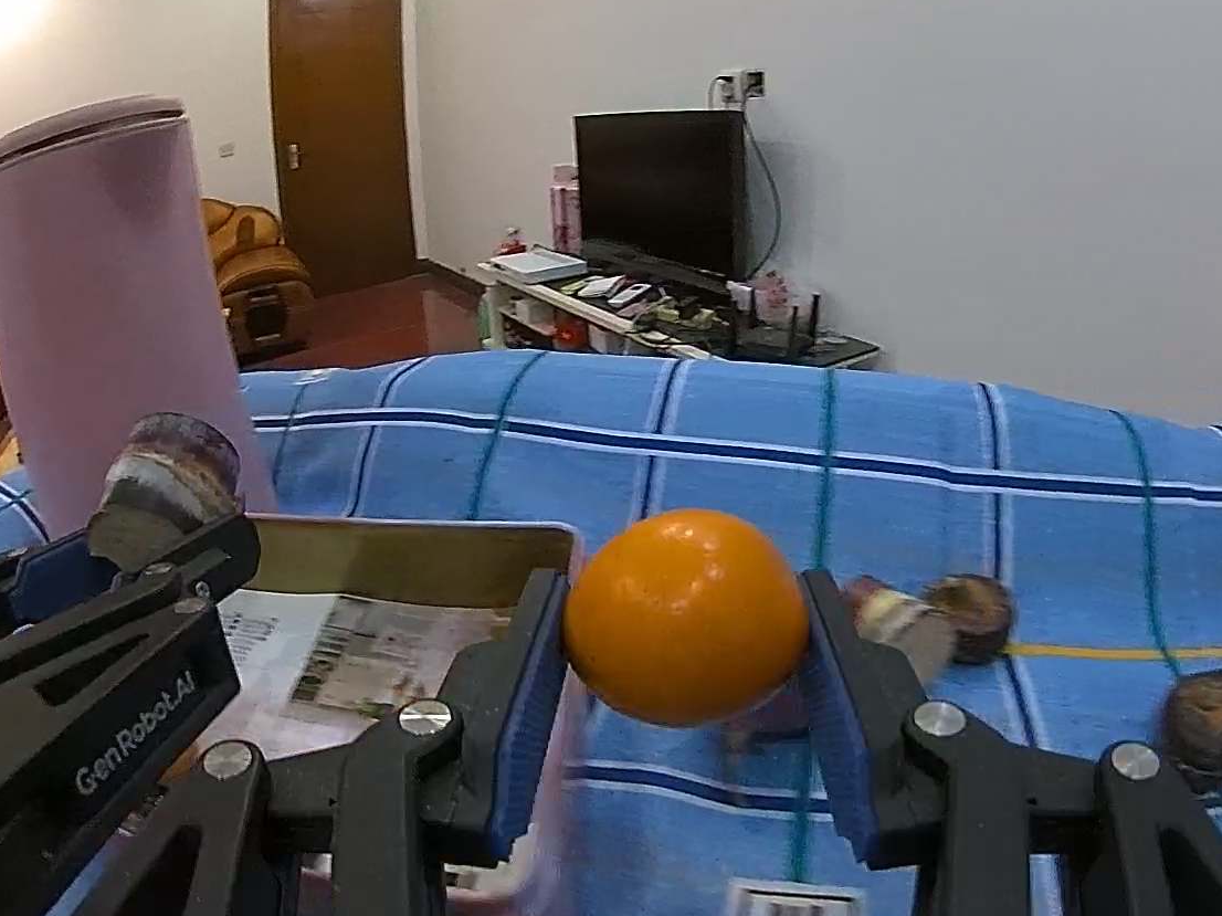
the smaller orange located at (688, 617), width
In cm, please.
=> approximately 3.6 cm
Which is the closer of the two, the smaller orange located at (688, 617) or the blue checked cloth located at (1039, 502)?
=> the smaller orange
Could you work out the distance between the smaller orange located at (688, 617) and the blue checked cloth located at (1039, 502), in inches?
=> approximately 9.5 in
